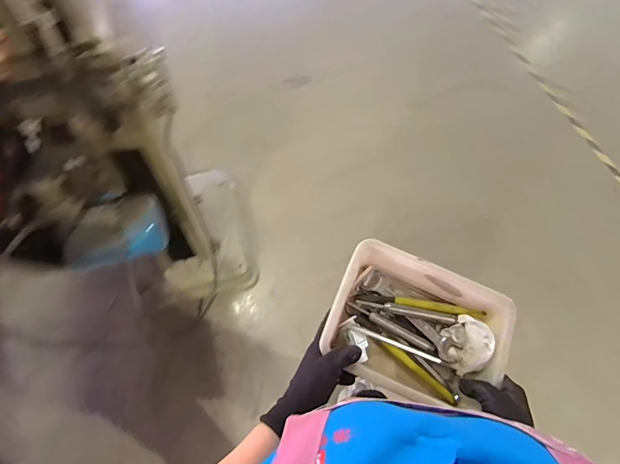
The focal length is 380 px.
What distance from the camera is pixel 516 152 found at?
2304 millimetres

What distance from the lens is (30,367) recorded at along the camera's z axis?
1.323m

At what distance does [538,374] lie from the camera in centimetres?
198.8

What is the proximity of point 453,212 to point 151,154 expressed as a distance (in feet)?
6.330

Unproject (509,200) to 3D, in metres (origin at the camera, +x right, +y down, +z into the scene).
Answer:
(1.180, -0.184, 2.274)

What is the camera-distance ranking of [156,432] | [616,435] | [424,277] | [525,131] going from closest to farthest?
[424,277]
[156,432]
[616,435]
[525,131]

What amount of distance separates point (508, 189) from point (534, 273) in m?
0.508

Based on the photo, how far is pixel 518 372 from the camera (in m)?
2.003

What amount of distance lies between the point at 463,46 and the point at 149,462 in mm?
2750

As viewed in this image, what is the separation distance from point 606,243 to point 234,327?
1.883 m

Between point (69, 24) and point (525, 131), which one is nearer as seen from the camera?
point (69, 24)

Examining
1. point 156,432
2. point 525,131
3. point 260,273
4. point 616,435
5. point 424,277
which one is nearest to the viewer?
point 424,277

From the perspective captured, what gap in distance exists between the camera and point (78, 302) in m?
1.401

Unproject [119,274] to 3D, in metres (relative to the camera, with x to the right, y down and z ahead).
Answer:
(-0.717, 0.160, 1.444)

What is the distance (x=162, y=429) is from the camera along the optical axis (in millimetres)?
1290

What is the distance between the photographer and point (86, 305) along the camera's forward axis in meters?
1.404

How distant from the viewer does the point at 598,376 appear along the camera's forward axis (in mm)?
1850

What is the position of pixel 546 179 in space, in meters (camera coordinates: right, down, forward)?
(1.366, -0.301, 2.216)

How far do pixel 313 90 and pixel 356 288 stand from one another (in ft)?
6.571

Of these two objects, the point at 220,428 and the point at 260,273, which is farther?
the point at 260,273

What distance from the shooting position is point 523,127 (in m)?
2.329

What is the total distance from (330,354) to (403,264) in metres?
0.172
